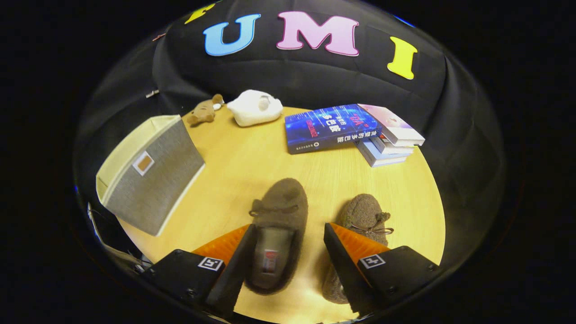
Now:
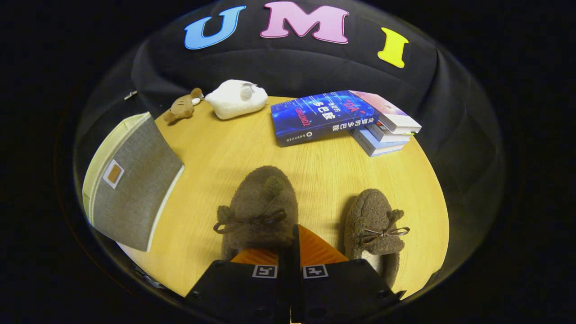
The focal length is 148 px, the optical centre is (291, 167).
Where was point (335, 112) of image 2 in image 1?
[341, 125]
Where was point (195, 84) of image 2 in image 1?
[216, 90]
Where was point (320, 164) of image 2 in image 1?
[324, 170]
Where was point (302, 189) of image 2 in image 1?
[306, 191]
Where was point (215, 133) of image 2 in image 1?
[234, 138]
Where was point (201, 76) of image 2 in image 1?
[222, 82]
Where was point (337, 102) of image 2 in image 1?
[344, 115]
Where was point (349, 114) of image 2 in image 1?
[354, 127]
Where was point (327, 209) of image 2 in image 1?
[326, 210]
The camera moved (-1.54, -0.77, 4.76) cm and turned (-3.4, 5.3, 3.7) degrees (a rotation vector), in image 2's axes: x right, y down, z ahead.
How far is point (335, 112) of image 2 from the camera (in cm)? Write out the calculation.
Match in image 1: (341, 125)
Lens distortion: too large to triangulate
Estimated depth: about 32.8 cm
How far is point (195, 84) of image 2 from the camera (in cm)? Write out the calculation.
Match in image 1: (216, 90)
Lens distortion: too large to triangulate
Estimated depth: about 55.0 cm
